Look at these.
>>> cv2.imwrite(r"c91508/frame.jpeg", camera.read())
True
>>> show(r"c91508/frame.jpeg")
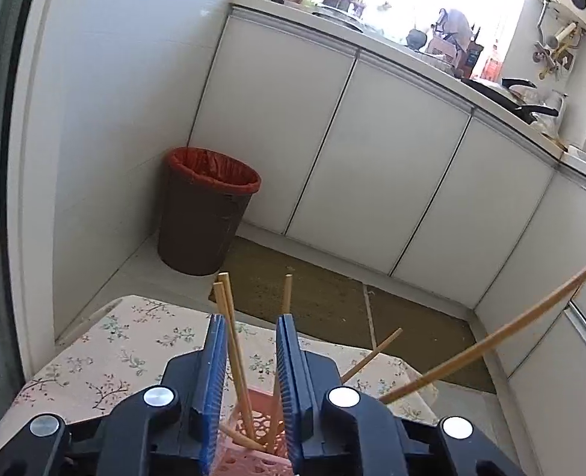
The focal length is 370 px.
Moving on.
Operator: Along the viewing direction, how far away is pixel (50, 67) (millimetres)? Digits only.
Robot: 215
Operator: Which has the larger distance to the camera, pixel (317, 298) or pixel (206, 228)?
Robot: pixel (317, 298)
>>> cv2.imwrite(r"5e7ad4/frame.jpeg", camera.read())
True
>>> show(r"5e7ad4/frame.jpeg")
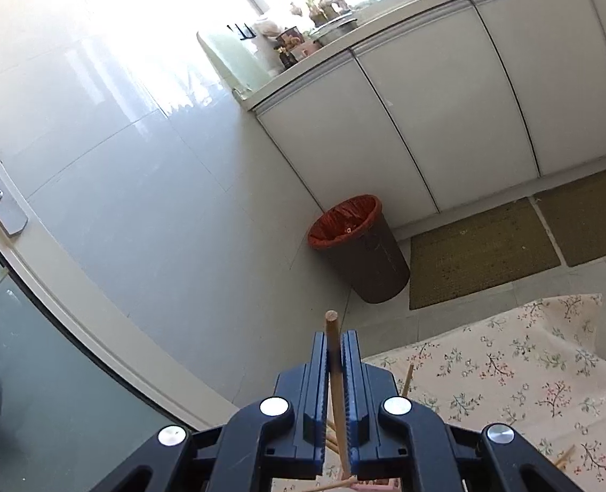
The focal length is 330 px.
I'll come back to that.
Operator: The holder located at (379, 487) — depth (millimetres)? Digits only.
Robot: 293
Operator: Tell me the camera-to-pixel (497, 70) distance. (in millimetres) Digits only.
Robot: 745
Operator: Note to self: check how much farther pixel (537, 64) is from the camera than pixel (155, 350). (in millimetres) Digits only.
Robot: 228
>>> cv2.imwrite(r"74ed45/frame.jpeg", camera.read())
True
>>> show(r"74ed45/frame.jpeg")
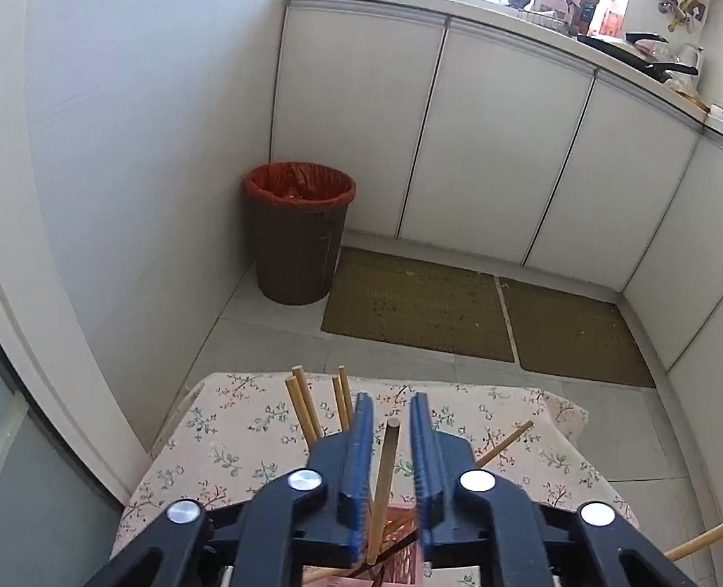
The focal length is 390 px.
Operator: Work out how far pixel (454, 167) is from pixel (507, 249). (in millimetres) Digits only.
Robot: 314
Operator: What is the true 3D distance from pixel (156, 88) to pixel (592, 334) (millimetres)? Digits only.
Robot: 1260
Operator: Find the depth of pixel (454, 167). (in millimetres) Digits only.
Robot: 991
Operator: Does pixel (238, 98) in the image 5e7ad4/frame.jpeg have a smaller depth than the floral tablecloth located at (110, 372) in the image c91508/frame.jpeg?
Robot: nope
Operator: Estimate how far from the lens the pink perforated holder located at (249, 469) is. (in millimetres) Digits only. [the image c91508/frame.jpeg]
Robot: 283
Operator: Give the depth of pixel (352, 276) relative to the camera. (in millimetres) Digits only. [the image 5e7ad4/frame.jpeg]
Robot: 1054
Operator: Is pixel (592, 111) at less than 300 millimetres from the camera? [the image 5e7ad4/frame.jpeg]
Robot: nope
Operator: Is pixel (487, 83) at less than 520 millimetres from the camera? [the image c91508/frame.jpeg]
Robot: nope
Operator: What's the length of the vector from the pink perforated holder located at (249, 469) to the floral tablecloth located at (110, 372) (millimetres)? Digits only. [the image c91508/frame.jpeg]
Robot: 208
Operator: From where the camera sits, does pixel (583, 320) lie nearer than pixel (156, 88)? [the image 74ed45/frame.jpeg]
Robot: nope
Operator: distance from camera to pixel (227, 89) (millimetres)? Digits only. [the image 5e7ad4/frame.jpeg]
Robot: 1003
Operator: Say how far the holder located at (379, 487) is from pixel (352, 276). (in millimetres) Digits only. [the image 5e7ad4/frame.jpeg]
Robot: 785
